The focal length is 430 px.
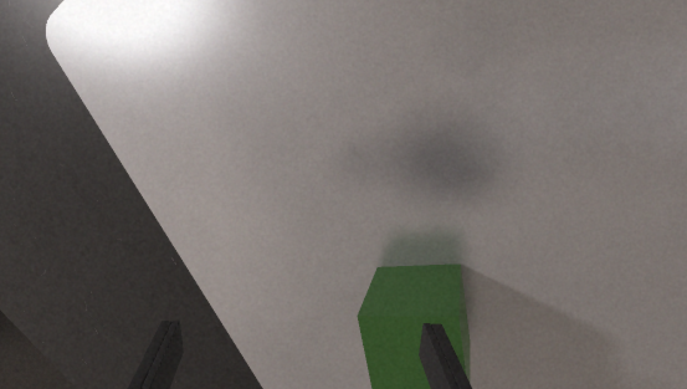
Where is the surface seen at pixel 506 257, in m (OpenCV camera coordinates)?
(0.079, 0.032, 0.221)

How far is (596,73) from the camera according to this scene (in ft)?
0.616

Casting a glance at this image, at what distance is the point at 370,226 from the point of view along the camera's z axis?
234mm

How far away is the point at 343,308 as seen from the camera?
0.255 metres

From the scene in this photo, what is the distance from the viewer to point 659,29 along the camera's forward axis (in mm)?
179

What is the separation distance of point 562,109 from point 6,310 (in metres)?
0.443

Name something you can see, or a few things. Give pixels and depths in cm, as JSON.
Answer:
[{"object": "block", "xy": [401, 321], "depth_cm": 19.0}]

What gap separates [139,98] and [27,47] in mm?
89

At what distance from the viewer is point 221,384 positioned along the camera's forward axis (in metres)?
0.305

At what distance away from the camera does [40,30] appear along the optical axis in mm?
252

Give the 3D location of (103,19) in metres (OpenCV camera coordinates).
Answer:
(-0.138, -0.100, 0.236)

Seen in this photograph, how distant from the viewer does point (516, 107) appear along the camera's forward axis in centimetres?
19.9

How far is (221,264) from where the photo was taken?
268mm
